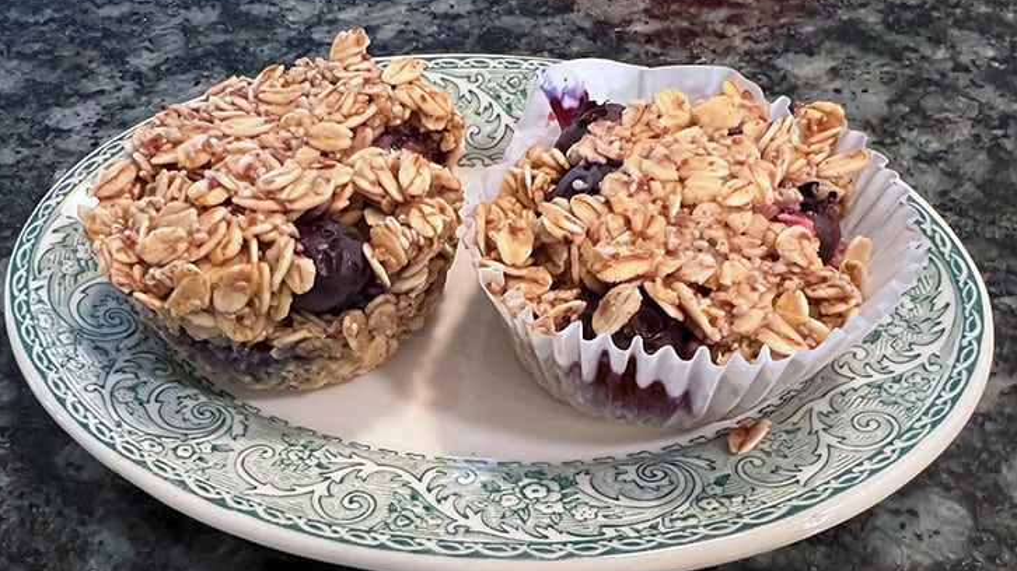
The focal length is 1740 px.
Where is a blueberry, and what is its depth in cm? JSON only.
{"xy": [646, 329], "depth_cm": 27.9}
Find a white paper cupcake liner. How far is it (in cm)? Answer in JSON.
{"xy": [666, 370], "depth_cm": 27.7}
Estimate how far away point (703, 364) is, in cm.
27.4
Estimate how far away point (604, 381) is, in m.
0.285
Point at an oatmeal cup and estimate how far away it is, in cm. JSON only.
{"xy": [687, 241], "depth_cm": 28.6}
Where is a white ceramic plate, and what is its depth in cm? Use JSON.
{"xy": [482, 419], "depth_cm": 29.8}
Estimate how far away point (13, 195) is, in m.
0.368
